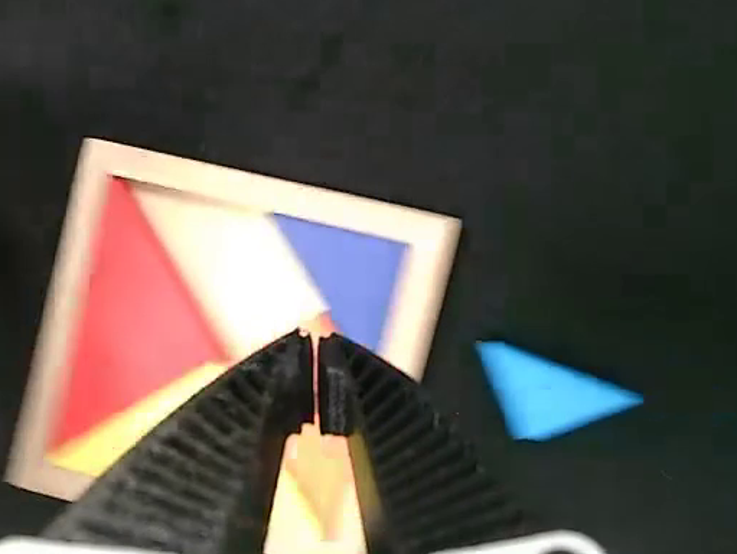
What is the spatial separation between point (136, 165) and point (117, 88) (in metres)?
0.029

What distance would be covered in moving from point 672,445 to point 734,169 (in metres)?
0.094

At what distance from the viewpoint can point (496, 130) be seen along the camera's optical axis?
0.720 ft

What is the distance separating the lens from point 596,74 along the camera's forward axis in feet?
0.710

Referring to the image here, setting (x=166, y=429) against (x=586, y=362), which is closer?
(x=166, y=429)

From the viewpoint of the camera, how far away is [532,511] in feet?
0.295

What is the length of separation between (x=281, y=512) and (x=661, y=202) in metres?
0.165

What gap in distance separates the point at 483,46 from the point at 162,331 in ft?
0.475

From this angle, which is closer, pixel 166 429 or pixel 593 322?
pixel 166 429

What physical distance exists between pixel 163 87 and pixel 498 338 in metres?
0.144

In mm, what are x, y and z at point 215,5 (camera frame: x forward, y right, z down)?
(223, -52, -93)

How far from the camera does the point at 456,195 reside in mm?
222

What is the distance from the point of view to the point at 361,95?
0.726 feet

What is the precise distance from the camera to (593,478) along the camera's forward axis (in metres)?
0.228

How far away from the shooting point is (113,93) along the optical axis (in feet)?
0.742

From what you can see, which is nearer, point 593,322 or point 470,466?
point 470,466

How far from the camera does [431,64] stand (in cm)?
21.9

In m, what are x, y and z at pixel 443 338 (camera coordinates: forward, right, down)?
(0.227, 0.026, 0.021)

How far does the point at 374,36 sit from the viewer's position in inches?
8.65

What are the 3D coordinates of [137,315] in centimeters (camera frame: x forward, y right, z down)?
(22.4, -7.9, 1.3)

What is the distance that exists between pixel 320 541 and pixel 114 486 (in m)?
0.153
